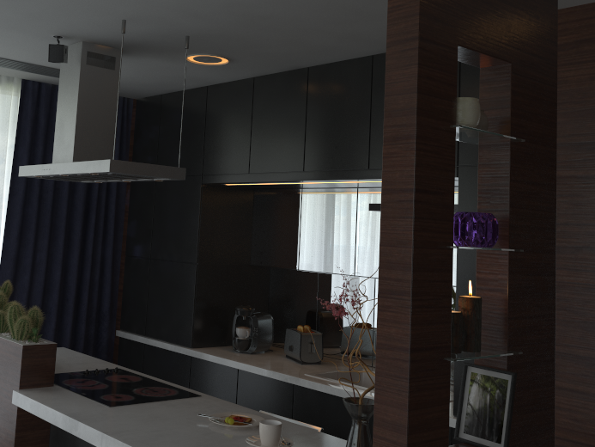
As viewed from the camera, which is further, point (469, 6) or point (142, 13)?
point (142, 13)

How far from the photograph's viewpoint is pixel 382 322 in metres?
2.03

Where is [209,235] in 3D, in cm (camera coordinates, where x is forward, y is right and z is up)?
(523, -61, -8)

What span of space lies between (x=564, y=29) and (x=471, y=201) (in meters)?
0.89

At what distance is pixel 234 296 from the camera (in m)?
5.40

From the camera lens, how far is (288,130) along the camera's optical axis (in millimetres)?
4567

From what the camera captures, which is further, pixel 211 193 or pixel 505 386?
pixel 211 193

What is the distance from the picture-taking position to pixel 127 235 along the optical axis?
19.1ft

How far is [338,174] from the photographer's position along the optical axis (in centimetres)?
425

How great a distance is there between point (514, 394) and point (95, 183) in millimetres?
4067

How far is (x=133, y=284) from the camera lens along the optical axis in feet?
18.8

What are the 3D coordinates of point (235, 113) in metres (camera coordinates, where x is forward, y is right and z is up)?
(4.94, -0.41, 0.72)

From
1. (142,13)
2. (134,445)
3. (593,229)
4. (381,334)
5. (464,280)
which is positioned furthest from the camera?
(142,13)

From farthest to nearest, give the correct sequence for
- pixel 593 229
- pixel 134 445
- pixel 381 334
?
pixel 593 229 > pixel 134 445 > pixel 381 334

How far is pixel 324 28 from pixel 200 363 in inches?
97.5

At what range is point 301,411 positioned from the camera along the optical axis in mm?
4382

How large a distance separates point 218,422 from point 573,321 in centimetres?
147

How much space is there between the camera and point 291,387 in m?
4.45

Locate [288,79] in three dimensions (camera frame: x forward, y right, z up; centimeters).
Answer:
(458, -5, 88)

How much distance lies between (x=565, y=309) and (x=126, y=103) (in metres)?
3.84

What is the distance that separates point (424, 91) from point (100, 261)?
4209 millimetres

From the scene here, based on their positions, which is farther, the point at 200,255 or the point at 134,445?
the point at 200,255

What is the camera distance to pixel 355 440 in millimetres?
3866
